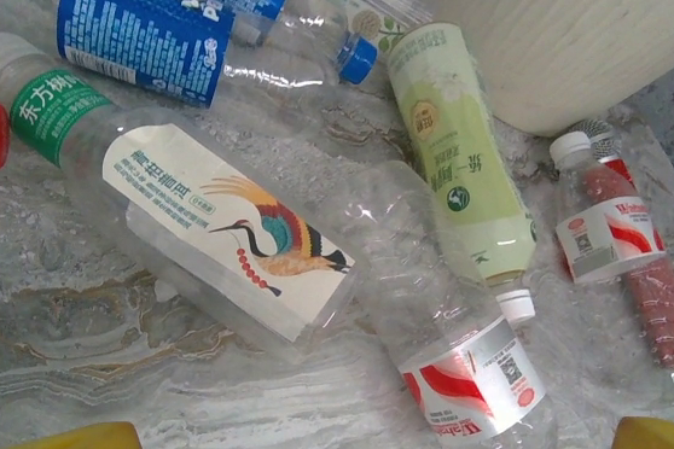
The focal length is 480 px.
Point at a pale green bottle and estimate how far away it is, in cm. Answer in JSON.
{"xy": [451, 159], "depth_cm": 31.2}
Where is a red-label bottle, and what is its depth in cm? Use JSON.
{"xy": [472, 386], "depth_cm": 23.9}
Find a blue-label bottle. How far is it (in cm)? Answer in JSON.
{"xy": [143, 39], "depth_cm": 23.5}
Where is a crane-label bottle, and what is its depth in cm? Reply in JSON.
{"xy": [218, 227], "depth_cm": 20.7}
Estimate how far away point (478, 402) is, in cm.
23.8
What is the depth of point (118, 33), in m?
0.231
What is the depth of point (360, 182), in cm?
26.0
